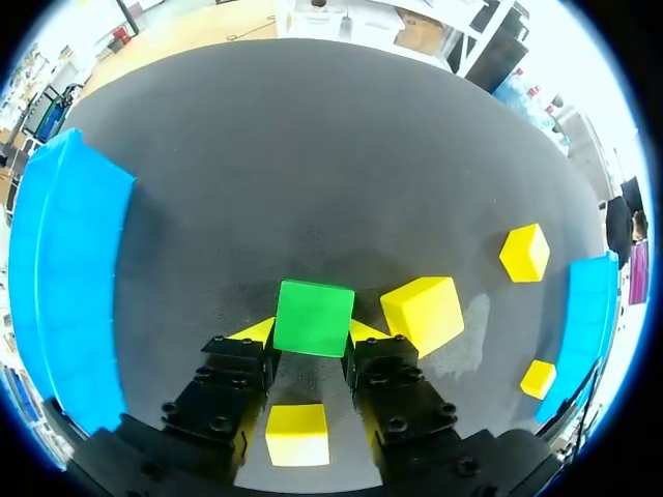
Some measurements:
Operator: Does a 2cm opening suffice to grasp the green cube across its width?
A: No
B: Yes
Robot: A
Operator: From the camera, how far is the green cube?
A: 15.7cm
B: 8.9cm
C: 5.1cm
Robot: B
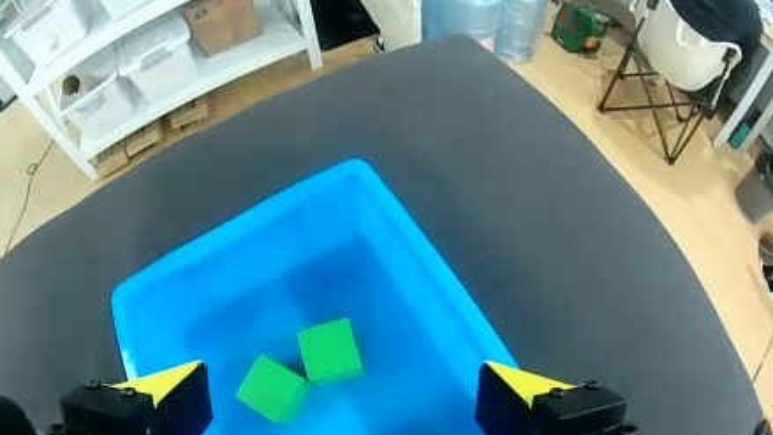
Operator: Does a 2cm opening suffice to grasp the green cubes across its width?
A: No
B: Yes
Robot: A
Operator: From the camera, how far is the green cubes?
A: 19.5cm
B: 31.8cm
C: 52.0cm
D: 85.0cm
Robot: A
